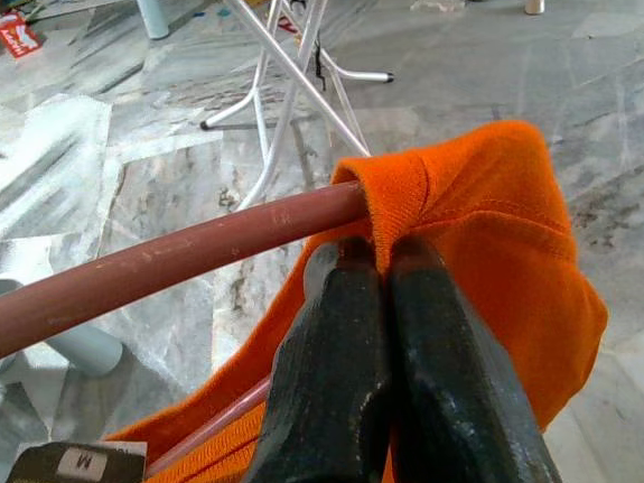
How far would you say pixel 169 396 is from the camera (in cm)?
85.0

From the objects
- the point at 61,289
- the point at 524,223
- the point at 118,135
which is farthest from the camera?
the point at 118,135

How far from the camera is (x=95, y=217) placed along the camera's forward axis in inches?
45.31

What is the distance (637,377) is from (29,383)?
1116 millimetres

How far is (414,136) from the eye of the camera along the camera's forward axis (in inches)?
45.86

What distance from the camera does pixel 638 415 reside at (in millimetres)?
720

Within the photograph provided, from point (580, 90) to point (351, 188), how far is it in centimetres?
134.3

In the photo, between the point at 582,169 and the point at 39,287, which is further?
the point at 582,169

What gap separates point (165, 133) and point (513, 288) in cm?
135.0

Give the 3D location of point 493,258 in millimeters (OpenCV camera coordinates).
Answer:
(40, 4, 106)

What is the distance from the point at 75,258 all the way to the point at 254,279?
0.45 meters

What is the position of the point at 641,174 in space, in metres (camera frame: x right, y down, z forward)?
(0.706, -0.149, 0.993)

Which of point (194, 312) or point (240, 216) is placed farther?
point (194, 312)

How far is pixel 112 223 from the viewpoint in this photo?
113.2cm

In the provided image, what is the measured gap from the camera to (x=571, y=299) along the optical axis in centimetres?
10.8

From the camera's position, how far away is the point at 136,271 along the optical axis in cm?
8.4

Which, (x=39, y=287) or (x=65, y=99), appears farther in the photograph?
(x=65, y=99)

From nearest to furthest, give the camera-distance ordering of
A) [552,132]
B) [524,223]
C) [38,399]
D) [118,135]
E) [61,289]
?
[61,289]
[524,223]
[38,399]
[552,132]
[118,135]

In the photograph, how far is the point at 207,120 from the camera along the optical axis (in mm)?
1271

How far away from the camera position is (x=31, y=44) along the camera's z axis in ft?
5.68

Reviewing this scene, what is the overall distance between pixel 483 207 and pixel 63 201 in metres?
1.32

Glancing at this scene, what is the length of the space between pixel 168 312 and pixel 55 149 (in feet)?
2.41

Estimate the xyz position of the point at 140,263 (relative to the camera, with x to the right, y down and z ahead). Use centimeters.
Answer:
(-3.3, 0.4, 8.4)
